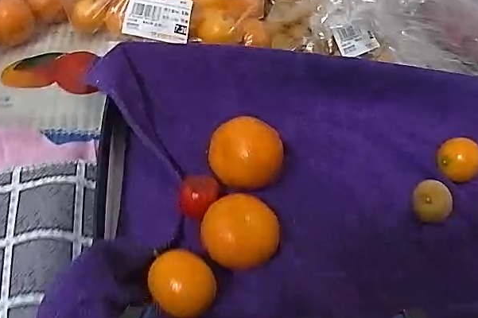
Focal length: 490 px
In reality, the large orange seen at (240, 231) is 4 centimeters wide.
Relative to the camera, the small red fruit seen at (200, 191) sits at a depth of 27 centimeters.
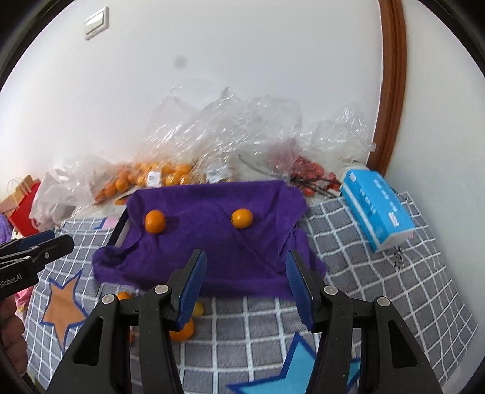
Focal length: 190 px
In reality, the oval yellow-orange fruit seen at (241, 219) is 3 centimeters wide.
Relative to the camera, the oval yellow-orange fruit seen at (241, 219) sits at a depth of 30 centimeters.
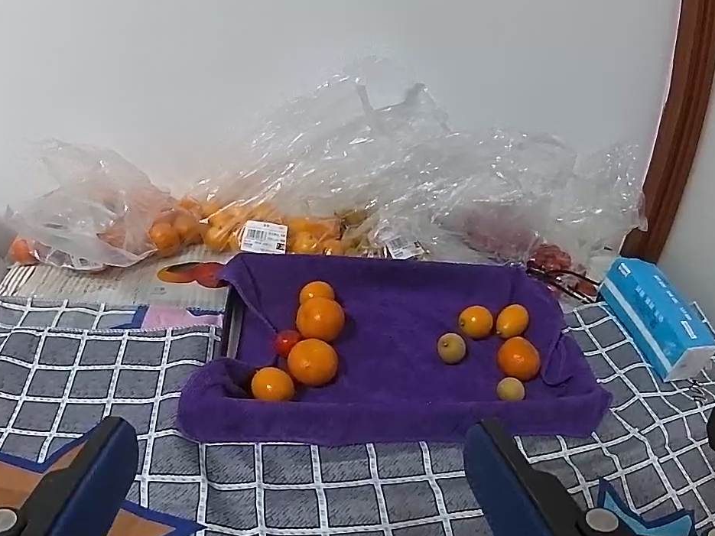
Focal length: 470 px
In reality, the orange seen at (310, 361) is 4 centimeters wide.
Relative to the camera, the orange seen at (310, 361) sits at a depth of 38 centimeters.
